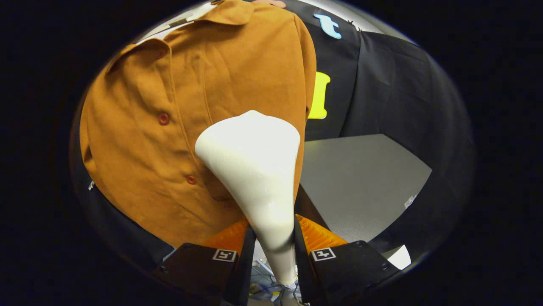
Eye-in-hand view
Judging by eye, the orange-brown button-up shirt at [178, 111] is 11.4 centimetres from the camera.
The z-distance from the camera to point [331, 244] is 7.6 centimetres.
The camera is separated from point [362, 151] by 32.4 centimetres.
Depth-wise, point [193, 110] exceeds point [245, 261] by 5.7 centimetres.
Looking at point [379, 93] and point [213, 242], the one further back is point [379, 93].
Taking depth into account, the orange-brown button-up shirt at [178, 111] and point [213, 242] are 14.7 centimetres apart.
Point [391, 177] has a depth from the camera of 25.7 centimetres.
The distance of point [193, 110] from point [245, 261] is about 15.8 centimetres.
